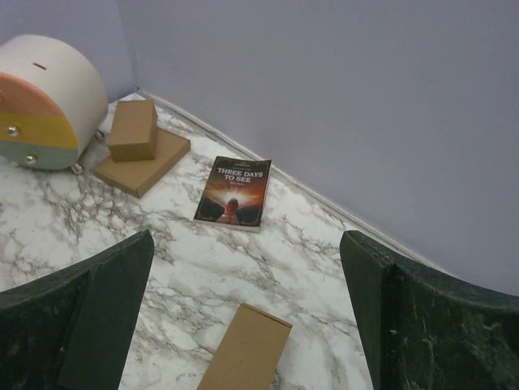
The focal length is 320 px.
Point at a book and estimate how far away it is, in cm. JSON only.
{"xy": [231, 203], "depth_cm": 72.2}
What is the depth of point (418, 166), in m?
0.581
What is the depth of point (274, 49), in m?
0.636
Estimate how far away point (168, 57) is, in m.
0.866
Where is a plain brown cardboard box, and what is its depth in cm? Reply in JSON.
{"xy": [244, 363], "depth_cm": 47.3}
